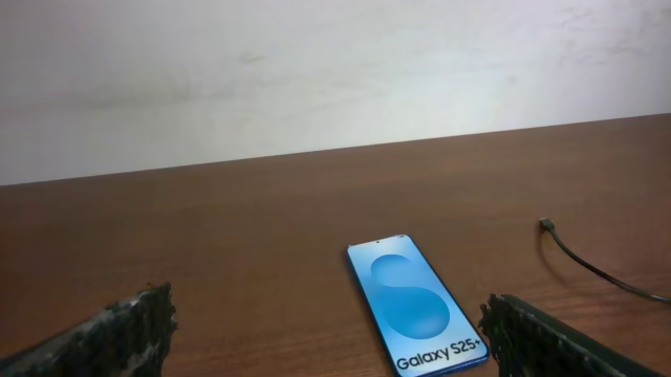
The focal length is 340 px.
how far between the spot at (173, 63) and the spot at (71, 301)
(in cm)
36.2 cm

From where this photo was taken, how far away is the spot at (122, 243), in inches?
16.6 in

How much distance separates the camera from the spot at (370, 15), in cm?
53.2 cm

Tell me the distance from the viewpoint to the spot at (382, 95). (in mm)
595 mm

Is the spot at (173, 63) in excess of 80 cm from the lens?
No

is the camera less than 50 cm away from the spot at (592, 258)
Yes

